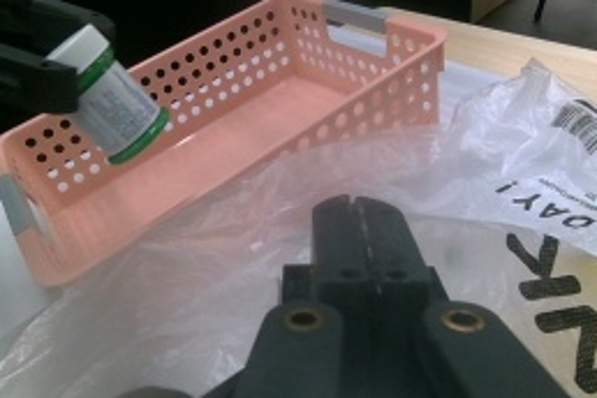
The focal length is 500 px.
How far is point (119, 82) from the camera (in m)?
0.227
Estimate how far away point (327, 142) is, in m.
0.313
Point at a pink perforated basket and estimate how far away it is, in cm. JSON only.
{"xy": [269, 89], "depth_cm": 51.2}
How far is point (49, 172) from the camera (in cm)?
41.3
